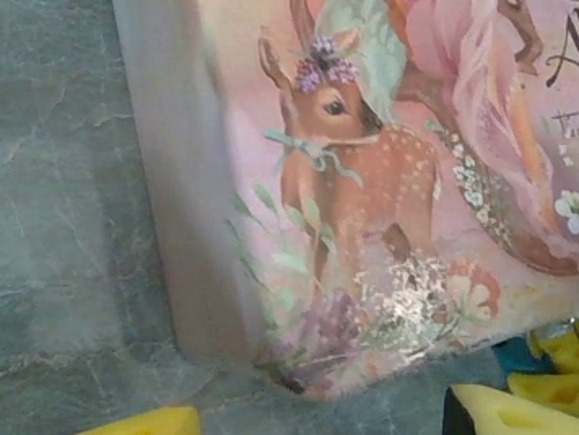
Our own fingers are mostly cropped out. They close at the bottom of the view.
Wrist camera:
depth of the pink picture-printed tin box at [451, 83] (inches):
7.0
Wrist-cam up/down from the gripper axis toward the pink picture-printed tin box at [451, 83]:
up
the pink picture-printed tin box at [451, 83] lateral offset from the fingertips (inches):
right: 1.4
